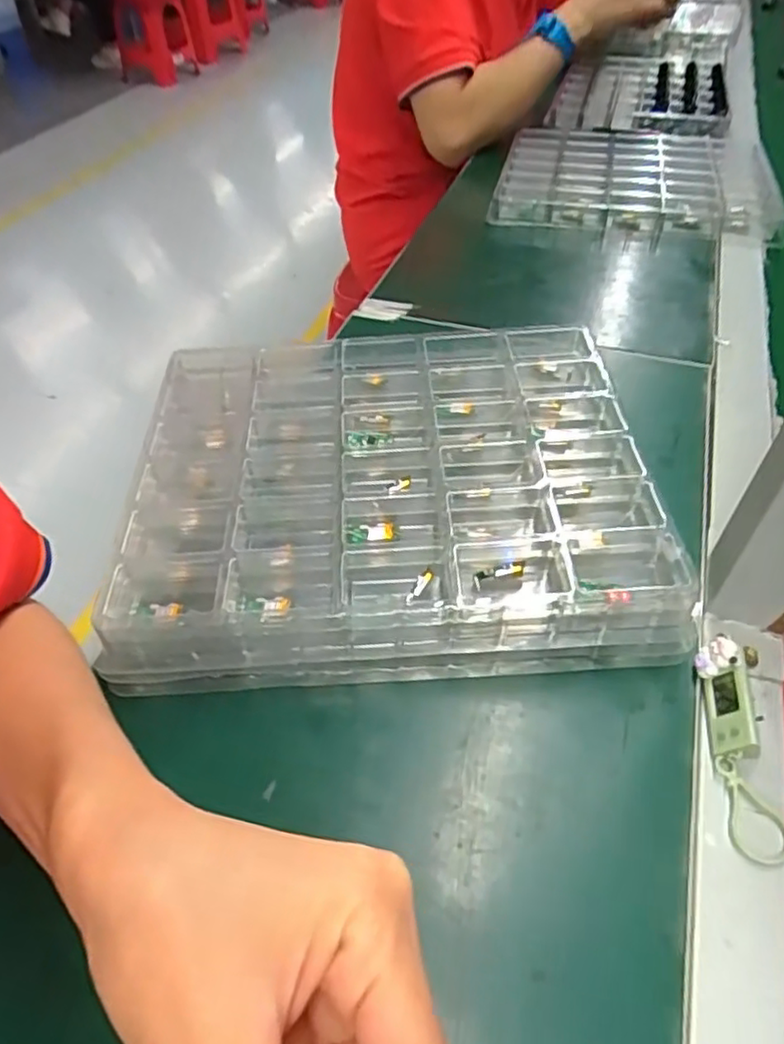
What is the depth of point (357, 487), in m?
0.385
